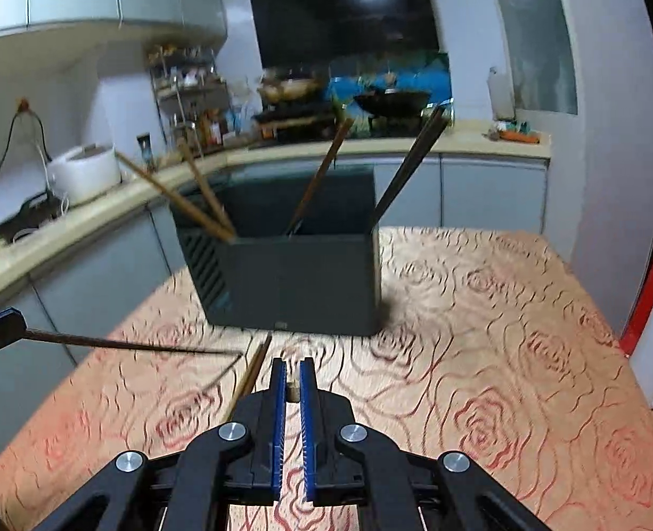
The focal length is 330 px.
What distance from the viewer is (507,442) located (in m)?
0.199

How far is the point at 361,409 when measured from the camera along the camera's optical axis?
25.4 cm

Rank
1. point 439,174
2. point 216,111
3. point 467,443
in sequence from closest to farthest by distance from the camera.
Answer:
point 467,443, point 439,174, point 216,111

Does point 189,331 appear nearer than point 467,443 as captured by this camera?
No

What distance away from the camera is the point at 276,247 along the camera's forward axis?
1.003ft

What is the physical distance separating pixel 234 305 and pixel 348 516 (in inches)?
9.97

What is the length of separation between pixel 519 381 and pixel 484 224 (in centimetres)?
90.6

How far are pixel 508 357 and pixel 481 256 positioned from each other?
0.723 ft

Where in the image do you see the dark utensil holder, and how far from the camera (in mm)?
[290,280], 321 mm

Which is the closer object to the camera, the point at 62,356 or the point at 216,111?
the point at 62,356

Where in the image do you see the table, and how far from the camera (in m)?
(481, 365), 0.276 m

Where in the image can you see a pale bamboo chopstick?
(292, 393)

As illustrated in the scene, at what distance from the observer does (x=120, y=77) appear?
1028 mm

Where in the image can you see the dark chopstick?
(122, 345)

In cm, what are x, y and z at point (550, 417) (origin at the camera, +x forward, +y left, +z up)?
(20.7, -19.4, -12.1)

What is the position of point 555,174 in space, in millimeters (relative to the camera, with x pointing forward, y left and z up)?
(820, -725, 297)

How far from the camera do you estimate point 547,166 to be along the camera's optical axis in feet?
2.855

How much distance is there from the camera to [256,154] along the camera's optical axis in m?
1.170

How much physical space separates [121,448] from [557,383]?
1.335ft

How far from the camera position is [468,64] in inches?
48.00

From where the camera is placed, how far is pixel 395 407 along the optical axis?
251 millimetres
